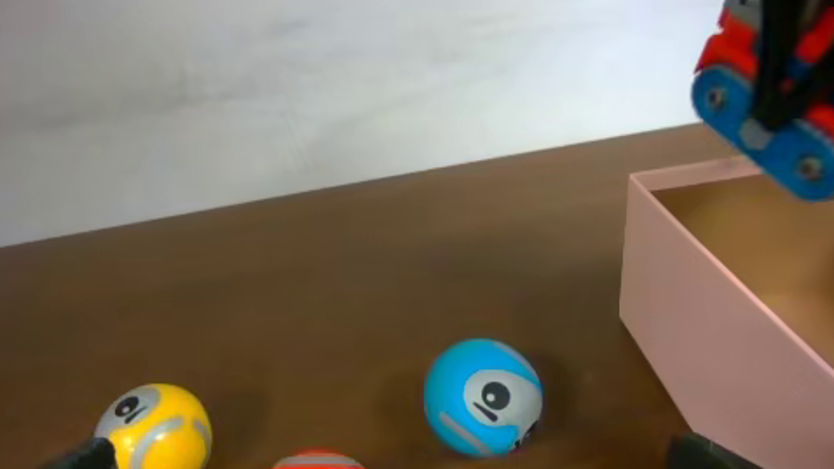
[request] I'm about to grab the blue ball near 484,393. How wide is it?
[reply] Around 5.6 cm
